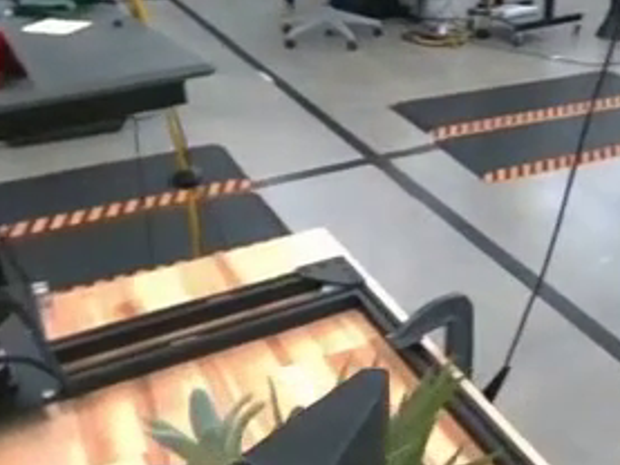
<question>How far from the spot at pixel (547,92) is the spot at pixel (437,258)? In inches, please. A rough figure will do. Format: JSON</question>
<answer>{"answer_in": 77}</answer>
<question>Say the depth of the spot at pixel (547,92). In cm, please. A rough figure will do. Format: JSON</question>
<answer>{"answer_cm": 406}</answer>
